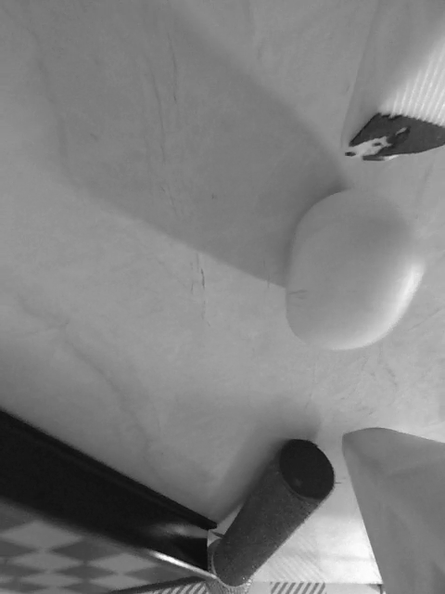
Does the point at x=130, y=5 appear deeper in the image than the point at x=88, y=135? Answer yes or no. no
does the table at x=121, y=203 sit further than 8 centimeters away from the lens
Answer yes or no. yes
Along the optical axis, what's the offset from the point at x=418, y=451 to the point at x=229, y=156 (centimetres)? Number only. 3.7
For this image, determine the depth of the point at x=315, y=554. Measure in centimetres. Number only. 41.8
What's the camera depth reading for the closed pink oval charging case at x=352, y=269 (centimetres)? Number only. 11.4
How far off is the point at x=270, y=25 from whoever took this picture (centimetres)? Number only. 9.5
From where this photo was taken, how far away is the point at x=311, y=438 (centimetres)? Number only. 24.0
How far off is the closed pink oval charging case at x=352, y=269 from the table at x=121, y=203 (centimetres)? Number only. 8.1
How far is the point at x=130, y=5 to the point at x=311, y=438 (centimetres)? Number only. 23.7
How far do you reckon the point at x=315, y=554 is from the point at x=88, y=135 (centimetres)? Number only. 48.4
